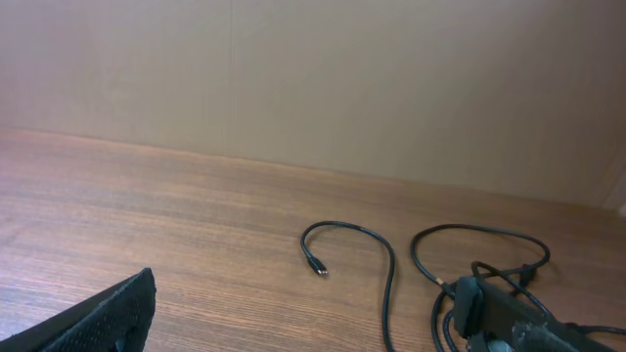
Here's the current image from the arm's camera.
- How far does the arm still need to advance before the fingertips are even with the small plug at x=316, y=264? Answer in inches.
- 8.9 in
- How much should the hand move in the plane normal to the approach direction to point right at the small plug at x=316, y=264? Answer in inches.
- 0.2 in right / 7.2 in down
